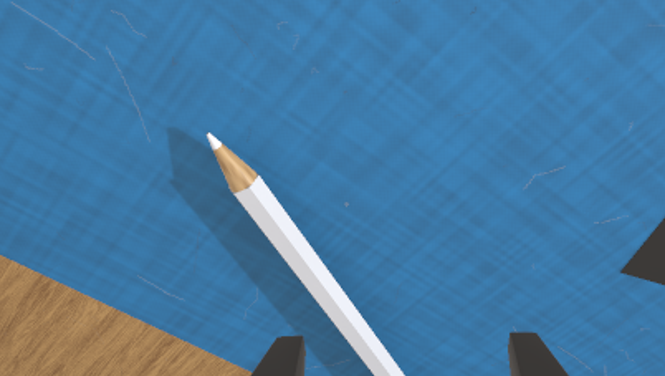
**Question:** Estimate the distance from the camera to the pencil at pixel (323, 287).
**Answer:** approximately 19.1 cm

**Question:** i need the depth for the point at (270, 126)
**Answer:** approximately 17.1 cm

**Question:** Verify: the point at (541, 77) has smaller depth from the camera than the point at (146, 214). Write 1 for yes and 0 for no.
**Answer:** 1

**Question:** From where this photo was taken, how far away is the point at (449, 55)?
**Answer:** approximately 15.9 cm

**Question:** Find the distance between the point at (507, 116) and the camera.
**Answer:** approximately 16.7 cm

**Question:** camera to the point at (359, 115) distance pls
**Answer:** approximately 16.8 cm

